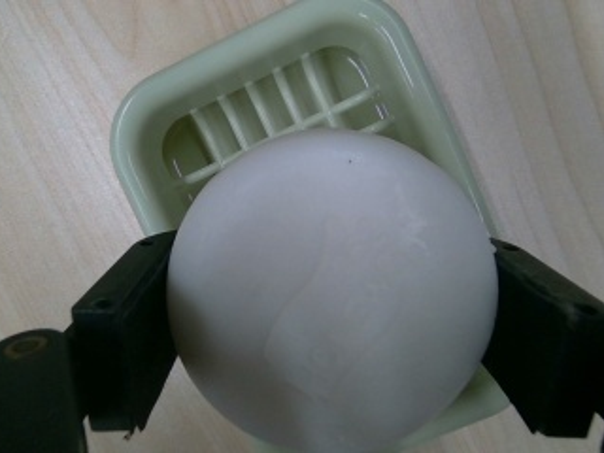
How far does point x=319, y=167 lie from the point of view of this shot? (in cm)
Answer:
around 7.0 centimeters
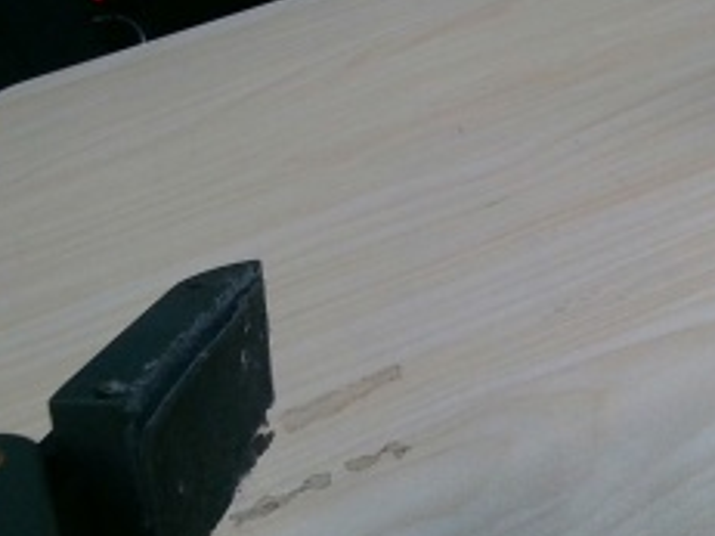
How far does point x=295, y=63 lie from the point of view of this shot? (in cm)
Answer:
around 38.0 centimeters
